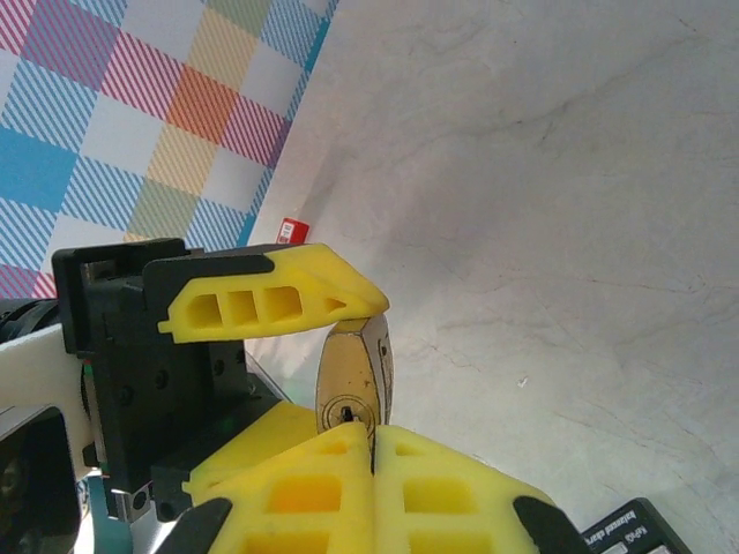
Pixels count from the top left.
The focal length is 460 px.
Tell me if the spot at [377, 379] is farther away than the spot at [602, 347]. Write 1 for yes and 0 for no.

0

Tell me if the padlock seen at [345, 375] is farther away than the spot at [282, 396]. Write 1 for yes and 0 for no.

0

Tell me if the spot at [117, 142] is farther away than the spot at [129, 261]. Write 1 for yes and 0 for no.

1

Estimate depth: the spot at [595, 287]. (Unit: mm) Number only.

323

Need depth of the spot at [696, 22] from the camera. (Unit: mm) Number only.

314

